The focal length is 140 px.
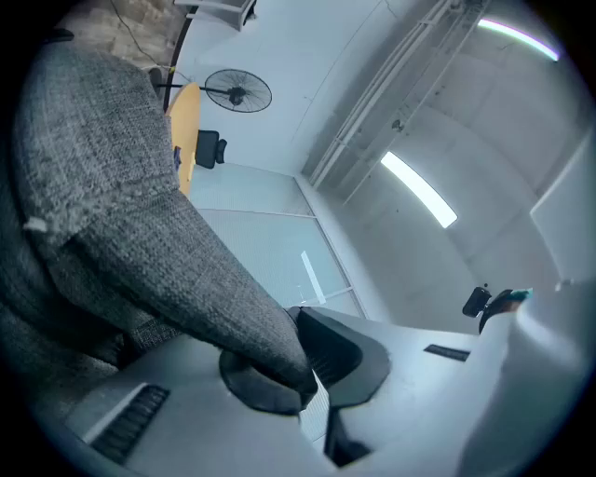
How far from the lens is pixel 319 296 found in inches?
51.03

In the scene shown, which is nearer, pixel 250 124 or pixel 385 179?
pixel 250 124

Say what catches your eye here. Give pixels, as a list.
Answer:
- grey fabric (121, 185)

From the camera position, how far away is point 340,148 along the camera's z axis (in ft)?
6.660

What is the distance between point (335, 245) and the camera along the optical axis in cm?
184.7

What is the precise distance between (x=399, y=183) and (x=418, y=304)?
2.074 metres

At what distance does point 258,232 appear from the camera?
141.9cm

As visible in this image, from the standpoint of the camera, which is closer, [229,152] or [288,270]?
[288,270]

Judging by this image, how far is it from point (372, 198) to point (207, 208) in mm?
2720

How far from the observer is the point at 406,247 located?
2010 mm

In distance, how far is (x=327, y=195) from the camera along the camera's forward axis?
269.2cm

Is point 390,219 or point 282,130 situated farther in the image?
point 390,219

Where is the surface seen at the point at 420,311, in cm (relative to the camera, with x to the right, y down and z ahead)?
(197.4, 119.0, 169.6)

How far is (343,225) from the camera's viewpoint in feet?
7.416

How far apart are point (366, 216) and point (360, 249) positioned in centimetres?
87.7

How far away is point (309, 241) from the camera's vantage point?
1699 mm

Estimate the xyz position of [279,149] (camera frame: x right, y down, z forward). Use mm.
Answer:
(-321, -1531, 2172)

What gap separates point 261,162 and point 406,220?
8.718 ft
